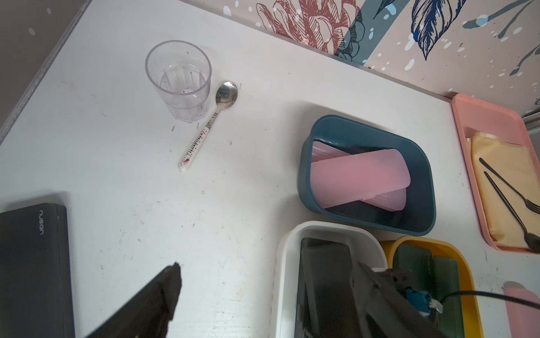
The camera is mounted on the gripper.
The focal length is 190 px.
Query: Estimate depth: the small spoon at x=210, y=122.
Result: ~34 centimetres
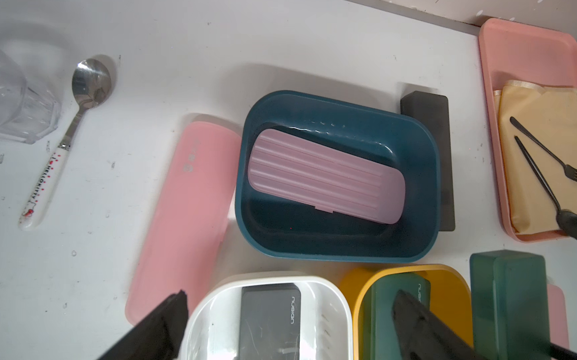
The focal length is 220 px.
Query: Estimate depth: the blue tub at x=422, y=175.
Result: ~29 centimetres
